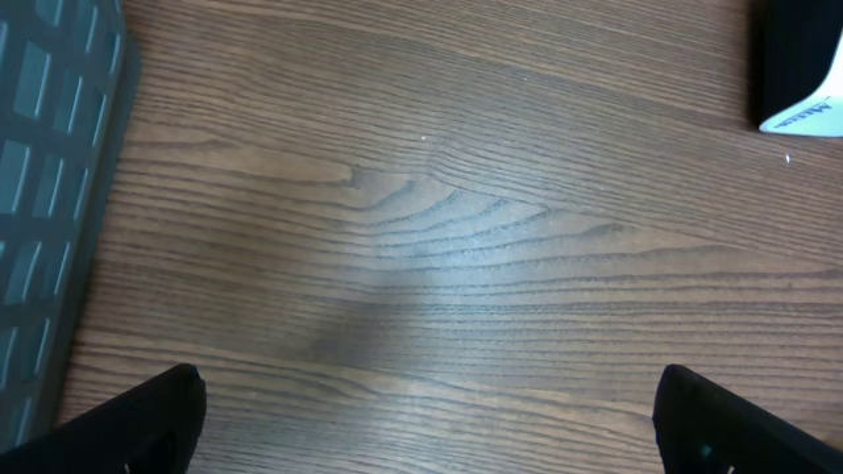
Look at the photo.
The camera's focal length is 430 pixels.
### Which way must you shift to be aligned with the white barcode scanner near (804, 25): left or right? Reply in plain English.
To reach the white barcode scanner near (804, 25), the hand has to go right.

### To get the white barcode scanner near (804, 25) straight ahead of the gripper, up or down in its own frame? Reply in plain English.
In the end effector's frame, the vertical direction toward the white barcode scanner near (804, 25) is up.

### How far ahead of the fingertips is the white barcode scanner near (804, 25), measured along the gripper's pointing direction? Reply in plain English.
Projected onto the approach axis, the distance from the fingertips to the white barcode scanner near (804, 25) comes to 23.5 centimetres.

